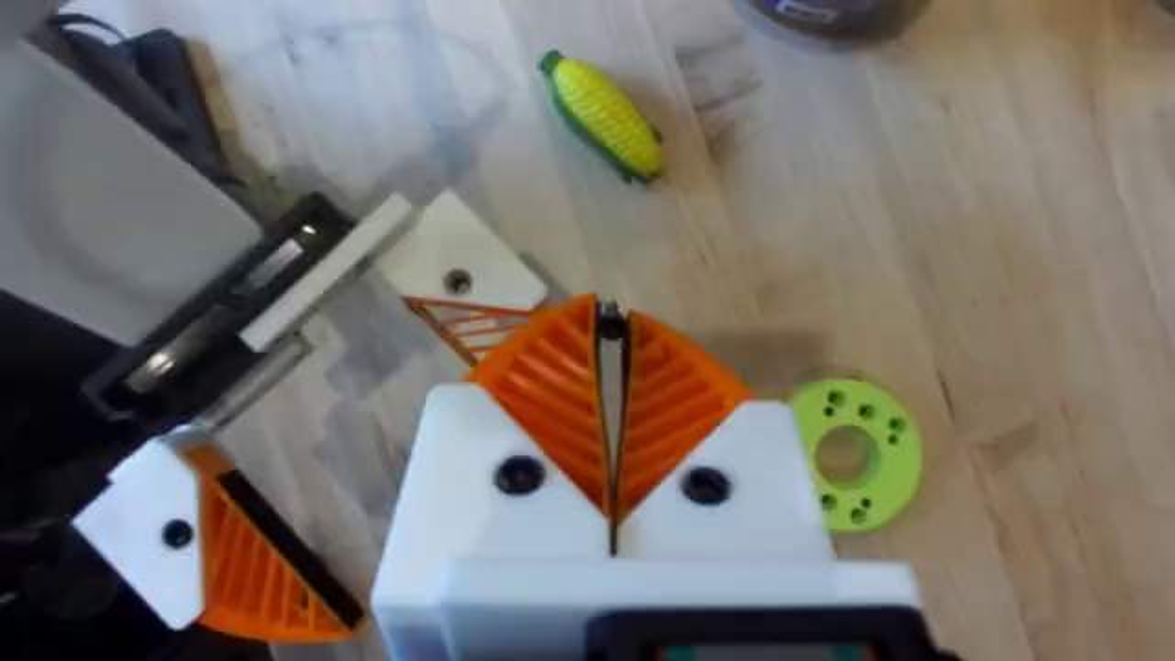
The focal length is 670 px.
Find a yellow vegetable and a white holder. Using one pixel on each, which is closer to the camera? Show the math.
Yellow vegetable: at (603, 112), depth ≈ 39.6 cm
White holder: at (459, 257), depth ≈ 25.3 cm
Compare the depths: 25.3 < 39.6
Closer to the camera: white holder
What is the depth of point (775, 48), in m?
0.427
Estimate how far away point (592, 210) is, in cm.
42.4
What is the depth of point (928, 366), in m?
0.418
